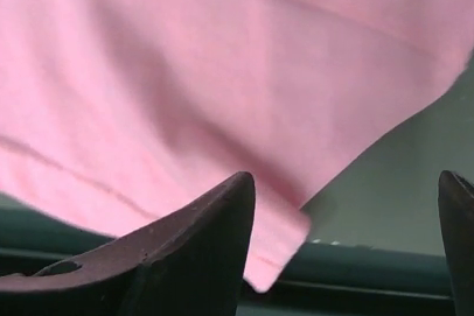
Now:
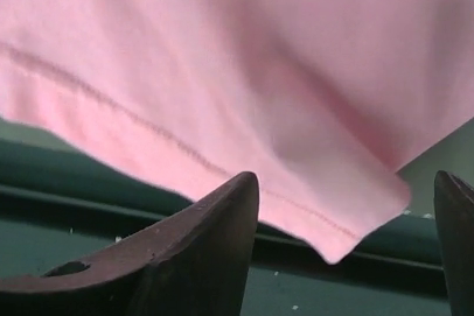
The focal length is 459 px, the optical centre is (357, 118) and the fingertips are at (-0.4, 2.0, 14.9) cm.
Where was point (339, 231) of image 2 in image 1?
[262, 261]
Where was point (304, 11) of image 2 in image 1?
[207, 82]
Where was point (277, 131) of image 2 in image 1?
[194, 179]
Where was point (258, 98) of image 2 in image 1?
[175, 153]
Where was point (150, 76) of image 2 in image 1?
[88, 142]
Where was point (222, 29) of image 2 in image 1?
[141, 101]
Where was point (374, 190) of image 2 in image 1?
[282, 224]
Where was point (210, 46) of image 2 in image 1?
[134, 114]
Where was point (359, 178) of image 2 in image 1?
[269, 215]
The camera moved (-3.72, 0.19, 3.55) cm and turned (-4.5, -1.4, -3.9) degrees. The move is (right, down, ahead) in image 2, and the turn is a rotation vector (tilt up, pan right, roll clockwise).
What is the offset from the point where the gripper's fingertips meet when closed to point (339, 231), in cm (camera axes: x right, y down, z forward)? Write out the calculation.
In image 1: (262, 261)
Lens distortion: small
Without the rotation = (262, 261) rotated by (4.5, 1.4, 3.9) degrees = (267, 216)
Shift in x = 267 - 339 = -72 px
Pixels from centre = 267 - 357 = -90 px
Depth = (focal length * move right - pixels from centre * move ahead) / shift = (459 * (-3.72) - (-90) * 3.55) / (-72) = (-1707.48 - (-319.5)) / (-72) = -1387.98 / (-72) = 19.3 cm
Right of the camera = (x - centre x) * depth / focal length = (339 - 357) * 19.3 / 459 = -0.8 cm
Down from the camera = (y - centre y) * depth / focal length = (231 - 118) * 19.3 / 459 = 4.8 cm
Offset = (right, down, depth) - fingertips = (-0.8, 4.8, 19.3) - (-0.4, 2.0, 14.9) = (-0.4, 2.8, 4.4) cm
Is that point where the fingertips would close? no
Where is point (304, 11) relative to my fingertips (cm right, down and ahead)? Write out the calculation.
In image 1: (207, 82)
Lens distortion: small
Without the rotation = (207, 82) rotated by (4.5, 1.4, 3.9) degrees = (222, 36)
Shift in x = 222 - 304 = -82 px
Pixels from centre = 222 - 357 = -135 px
Depth = (focal length * move right - pixels from centre * move ahead) / shift = (459 * (-3.72) - (-135) * 3.55) / (-82) = (-1707.48 - (-479.25)) / (-82) = -1228.23 / (-82) = 15.0 cm
Right of the camera = (x - centre x) * depth / focal length = (304 - 357) * 15.0 / 459 = -1.7 cm
Down from the camera = (y - centre y) * depth / focal length = (11 - 118) * 15.0 / 459 = -3.5 cm
Offset = (right, down, depth) - fingertips = (-1.7, -3.5, 15.0) - (-0.4, 2.0, 14.9) = (-1.3, -5.5, 0.1) cm
Is that point where the fingertips would close? no
